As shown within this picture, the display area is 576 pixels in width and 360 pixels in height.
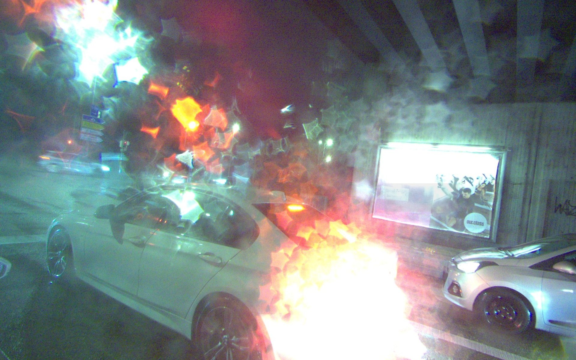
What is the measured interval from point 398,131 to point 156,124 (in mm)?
37604

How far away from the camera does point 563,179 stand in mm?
8405

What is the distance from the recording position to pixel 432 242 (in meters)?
9.93

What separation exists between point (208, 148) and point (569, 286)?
1160 centimetres

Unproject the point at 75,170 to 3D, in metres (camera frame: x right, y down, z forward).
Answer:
(-15.50, -1.25, 21.43)

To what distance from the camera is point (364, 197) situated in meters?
11.1

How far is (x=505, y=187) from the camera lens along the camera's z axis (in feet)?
29.5

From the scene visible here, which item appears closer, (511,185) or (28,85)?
(511,185)

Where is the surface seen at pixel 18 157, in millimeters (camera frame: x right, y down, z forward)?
(-37115, -4067, 40531)

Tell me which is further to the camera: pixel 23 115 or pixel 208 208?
pixel 23 115

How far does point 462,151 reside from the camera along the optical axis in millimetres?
9530

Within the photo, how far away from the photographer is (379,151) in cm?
1079

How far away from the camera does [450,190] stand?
31.6ft

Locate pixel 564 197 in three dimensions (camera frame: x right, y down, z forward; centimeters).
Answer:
(779, 26, 838)

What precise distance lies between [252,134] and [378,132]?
19.6 metres

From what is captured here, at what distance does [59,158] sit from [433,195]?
932 inches

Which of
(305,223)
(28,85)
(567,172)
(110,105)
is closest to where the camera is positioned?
(305,223)

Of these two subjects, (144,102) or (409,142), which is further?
(144,102)

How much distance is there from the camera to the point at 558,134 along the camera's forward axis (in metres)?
8.50

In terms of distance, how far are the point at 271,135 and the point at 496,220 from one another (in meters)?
22.1

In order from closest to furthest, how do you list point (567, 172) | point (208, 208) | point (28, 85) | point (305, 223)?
point (208, 208) → point (305, 223) → point (567, 172) → point (28, 85)

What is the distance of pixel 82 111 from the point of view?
23832 mm

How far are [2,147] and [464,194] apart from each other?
6109 centimetres
